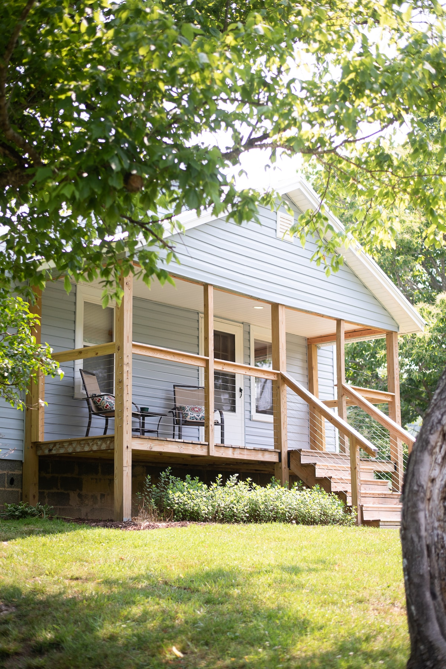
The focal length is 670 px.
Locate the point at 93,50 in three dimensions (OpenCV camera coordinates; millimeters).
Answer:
(-933, -2036, 4789)

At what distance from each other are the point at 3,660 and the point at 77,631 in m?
0.46

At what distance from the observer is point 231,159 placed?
543 centimetres

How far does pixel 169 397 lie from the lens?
12.1 metres

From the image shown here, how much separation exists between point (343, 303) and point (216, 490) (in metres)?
5.07

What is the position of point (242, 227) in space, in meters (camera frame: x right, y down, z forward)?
(0.34, -1.85, 11.53)

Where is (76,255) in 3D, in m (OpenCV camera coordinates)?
(-1.22, -0.66, 5.53)

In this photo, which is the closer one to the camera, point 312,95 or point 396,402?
point 312,95

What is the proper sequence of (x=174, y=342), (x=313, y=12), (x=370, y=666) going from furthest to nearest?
(x=174, y=342) > (x=313, y=12) > (x=370, y=666)

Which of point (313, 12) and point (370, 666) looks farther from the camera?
point (313, 12)

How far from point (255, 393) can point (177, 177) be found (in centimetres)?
1017

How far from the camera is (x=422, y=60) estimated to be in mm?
5348

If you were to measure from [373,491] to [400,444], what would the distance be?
6.15 feet

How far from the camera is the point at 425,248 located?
23.9m

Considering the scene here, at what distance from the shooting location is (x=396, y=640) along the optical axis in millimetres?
4020

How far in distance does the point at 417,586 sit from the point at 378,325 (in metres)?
10.4

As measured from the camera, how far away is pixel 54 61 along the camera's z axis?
4582 millimetres

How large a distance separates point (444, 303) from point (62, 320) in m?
12.6

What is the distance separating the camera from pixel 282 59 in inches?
205

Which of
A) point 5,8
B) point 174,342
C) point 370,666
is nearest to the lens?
point 370,666

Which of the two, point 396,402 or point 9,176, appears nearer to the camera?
point 9,176

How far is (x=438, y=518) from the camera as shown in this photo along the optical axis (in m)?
3.24

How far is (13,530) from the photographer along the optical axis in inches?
293
